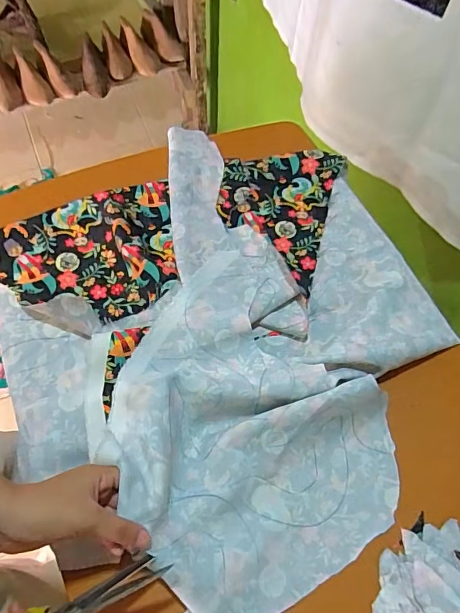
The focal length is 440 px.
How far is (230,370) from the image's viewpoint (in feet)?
1.510

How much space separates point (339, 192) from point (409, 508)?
40.2 cm

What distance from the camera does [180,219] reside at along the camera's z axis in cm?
54.6

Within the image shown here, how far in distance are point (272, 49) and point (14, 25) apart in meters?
1.049

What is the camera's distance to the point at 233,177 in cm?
60.6

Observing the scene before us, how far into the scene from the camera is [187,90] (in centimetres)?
146.8

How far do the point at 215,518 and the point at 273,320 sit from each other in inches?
8.80

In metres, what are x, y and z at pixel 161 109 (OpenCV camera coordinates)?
(-0.233, -0.651, 1.578)

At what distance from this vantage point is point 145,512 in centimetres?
34.3

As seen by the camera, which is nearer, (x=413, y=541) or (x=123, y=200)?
(x=413, y=541)

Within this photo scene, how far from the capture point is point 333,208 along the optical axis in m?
0.598

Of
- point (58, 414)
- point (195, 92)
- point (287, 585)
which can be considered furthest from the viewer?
point (195, 92)

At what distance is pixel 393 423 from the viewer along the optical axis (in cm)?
48.3

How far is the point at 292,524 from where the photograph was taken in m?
0.401

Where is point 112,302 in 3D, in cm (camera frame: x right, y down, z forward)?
(-13.8, -0.2, 51.5)

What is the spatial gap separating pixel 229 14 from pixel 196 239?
2.963 feet

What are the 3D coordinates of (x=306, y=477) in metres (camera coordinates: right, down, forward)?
(0.079, 0.176, 0.428)

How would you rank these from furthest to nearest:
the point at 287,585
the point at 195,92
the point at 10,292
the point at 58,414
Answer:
the point at 195,92, the point at 10,292, the point at 58,414, the point at 287,585

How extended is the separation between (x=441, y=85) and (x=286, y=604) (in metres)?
0.629

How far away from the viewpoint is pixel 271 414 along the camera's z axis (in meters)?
0.427

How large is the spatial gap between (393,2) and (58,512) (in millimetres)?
677

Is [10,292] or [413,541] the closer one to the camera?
[413,541]

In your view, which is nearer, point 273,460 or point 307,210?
point 273,460
